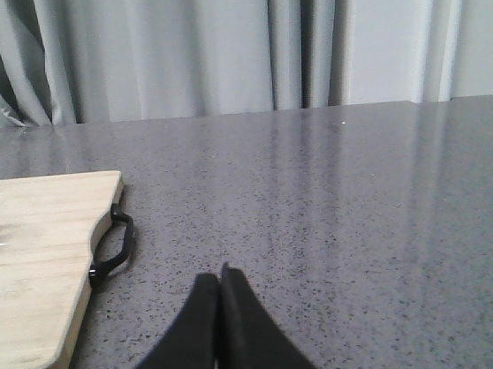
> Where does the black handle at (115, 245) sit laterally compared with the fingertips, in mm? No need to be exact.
Left 83 millimetres
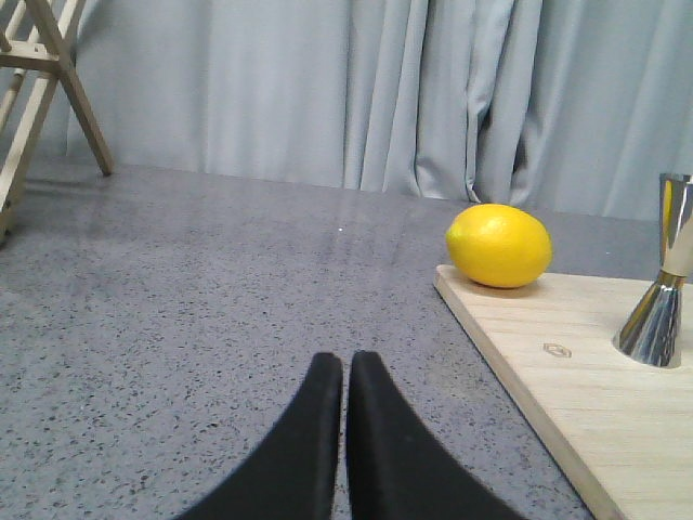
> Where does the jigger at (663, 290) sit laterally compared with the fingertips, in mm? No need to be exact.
Right 200 millimetres
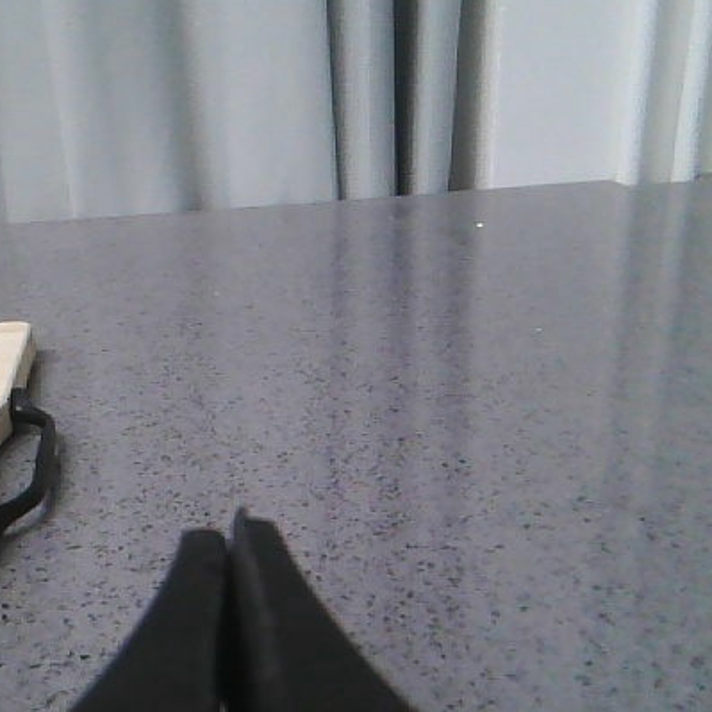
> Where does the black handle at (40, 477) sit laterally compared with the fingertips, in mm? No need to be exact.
Left 69 millimetres
